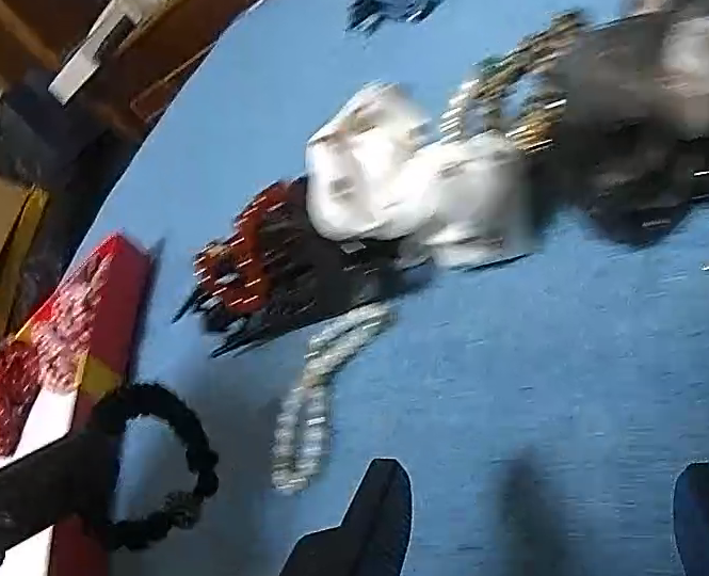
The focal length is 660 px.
> How far would I have to move to get from the surface at (x=130, y=265) to the surface at (x=257, y=531) in a straight line, in centimetres?
25.2 cm.
> The surface at (x=704, y=398) nearer to the lens than the surface at (x=257, y=531)? Write 1 for yes and 0 for no.
1
> In terms of depth, which comes first from the camera: the surface at (x=191, y=46) or the surface at (x=63, y=85)?
The surface at (x=191, y=46).
> How far does the surface at (x=241, y=35) lie from the point of view of this shot, in centimetres?
73.1 cm.
> Determine whether the surface at (x=130, y=265) is positioned farther from the camera than the surface at (x=414, y=383). Write 1 for yes and 0 for no.
1
> Roughly how far is the surface at (x=704, y=398) from the surface at (x=191, y=46) in the actual scene, in centimetres?
114.2 cm.
> How far is the surface at (x=63, y=85) located from the surface at (x=241, y=35), in centimetres?
78.6 cm.
